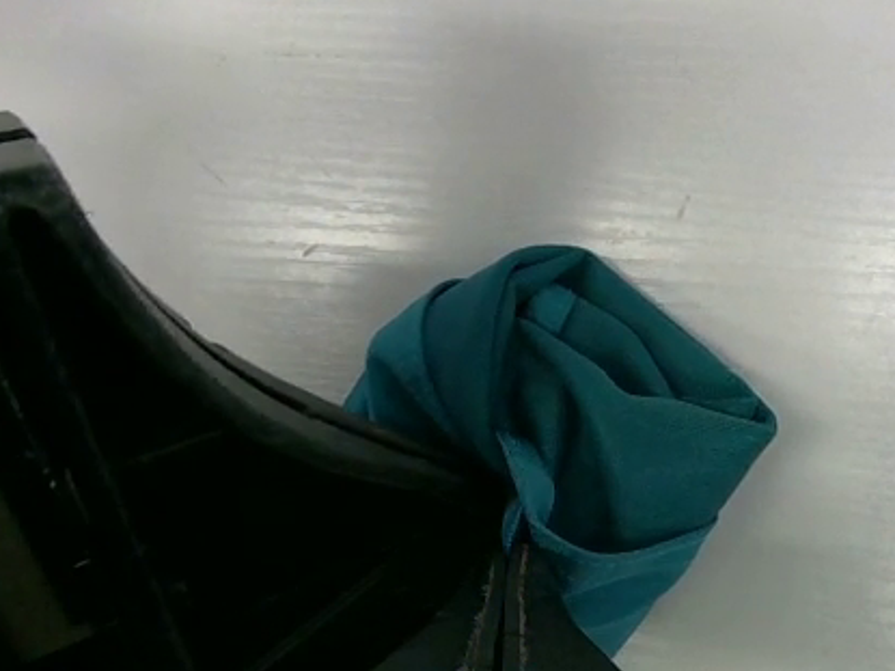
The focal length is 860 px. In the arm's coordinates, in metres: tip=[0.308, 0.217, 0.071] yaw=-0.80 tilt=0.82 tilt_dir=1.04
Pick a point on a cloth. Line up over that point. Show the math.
Cloth: pixel (533, 367)
Spot straight below the gripper: (574, 527)
Error right in the picture ≈ -0.001 m
Error up in the picture ≈ 0.035 m
Picture right, in the arm's axes = (cos(yaw), sin(yaw)) = (cos(-0.80), sin(-0.80)) = (0.697, -0.717)
Picture up, in the arm's axes = (-sin(yaw), cos(yaw)) = (0.717, 0.697)
Move = error right × picture right + error up × picture up = -0.001 × (0.697, -0.717) + 0.035 × (0.717, 0.697) = (0.024, 0.025) m
Goal = tip + move = (0.308, 0.217) + (0.024, 0.025) = (0.332, 0.242) m
Distance to move = √(0.024² + 0.025²) = 0.035 m
Lined up already (within 0.02 m)? 0.035 ≥ 0.02, so no
